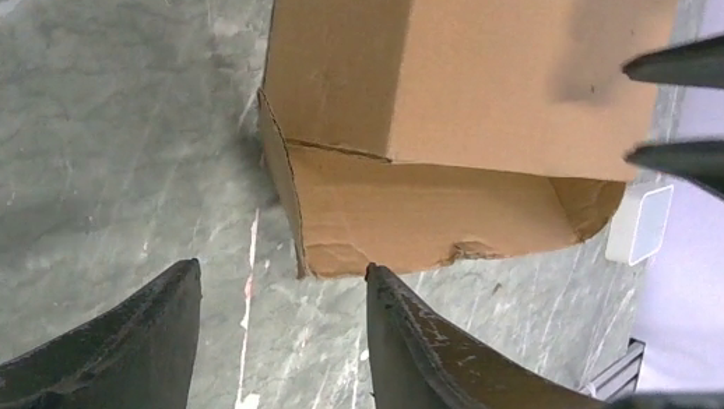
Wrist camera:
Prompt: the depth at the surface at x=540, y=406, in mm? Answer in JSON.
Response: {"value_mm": 68}

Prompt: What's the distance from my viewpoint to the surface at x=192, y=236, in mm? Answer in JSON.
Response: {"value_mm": 214}

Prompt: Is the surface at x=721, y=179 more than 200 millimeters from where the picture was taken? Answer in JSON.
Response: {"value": true}

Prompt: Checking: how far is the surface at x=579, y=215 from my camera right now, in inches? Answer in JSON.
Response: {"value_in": 15.6}

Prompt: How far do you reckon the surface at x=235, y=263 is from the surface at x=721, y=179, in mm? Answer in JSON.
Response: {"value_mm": 189}

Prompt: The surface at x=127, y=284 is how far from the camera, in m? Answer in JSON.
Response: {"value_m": 0.198}

